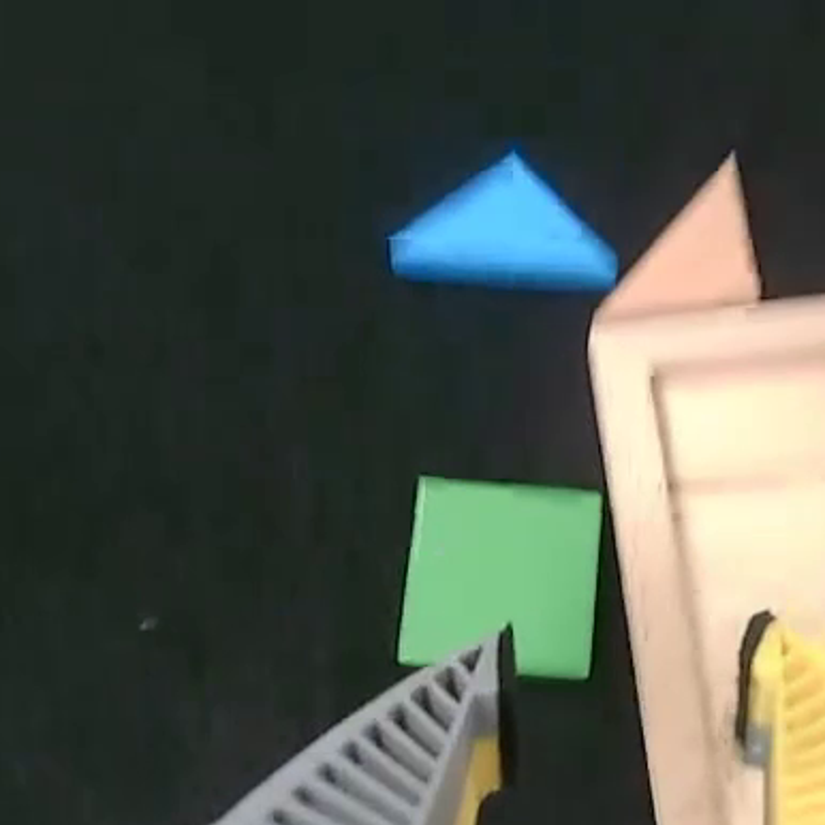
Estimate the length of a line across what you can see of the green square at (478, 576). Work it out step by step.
Physical size ≈ 3.5 cm
Opposite edges: (406, 570), (597, 587)
Size in pixels = sqrt((597 - 406)^2 + (587 - 570)^2) = 192 px
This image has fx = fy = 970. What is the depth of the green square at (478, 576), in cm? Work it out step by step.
Distance = focal length * physical size / size in pixels = 970 * 3.5 / 192 = 17.7 cm
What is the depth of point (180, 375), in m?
0.20
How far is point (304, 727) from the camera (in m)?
0.18
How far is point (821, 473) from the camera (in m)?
0.19
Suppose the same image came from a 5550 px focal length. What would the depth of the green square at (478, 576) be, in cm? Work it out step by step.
Distance = focal length * physical size / size in pixels = 5550 * 3.5 / 192 = 101.2 cm
